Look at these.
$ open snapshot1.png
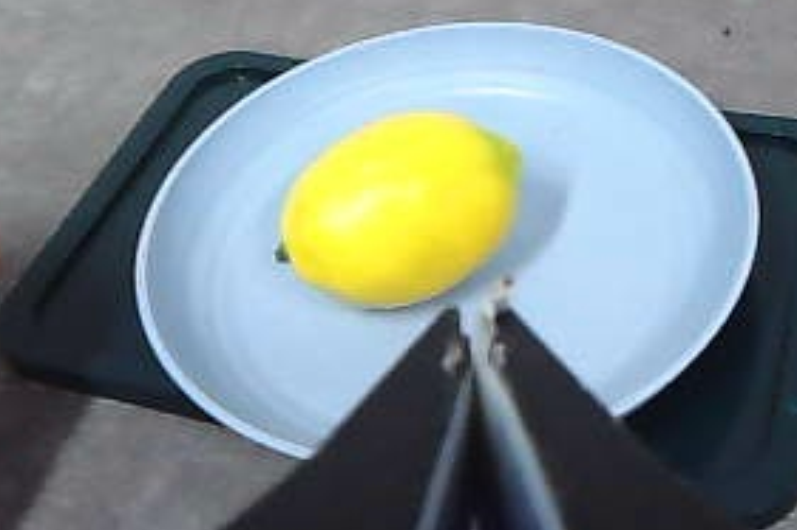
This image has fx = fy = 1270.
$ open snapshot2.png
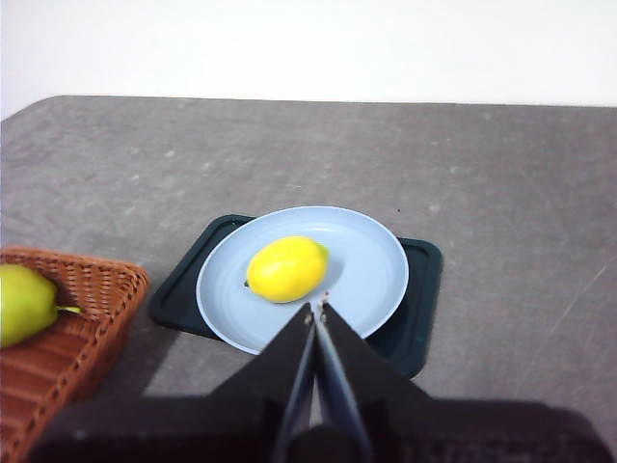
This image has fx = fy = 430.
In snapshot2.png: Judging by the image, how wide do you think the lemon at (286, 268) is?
7.0cm
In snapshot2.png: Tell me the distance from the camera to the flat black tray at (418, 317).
38.8cm
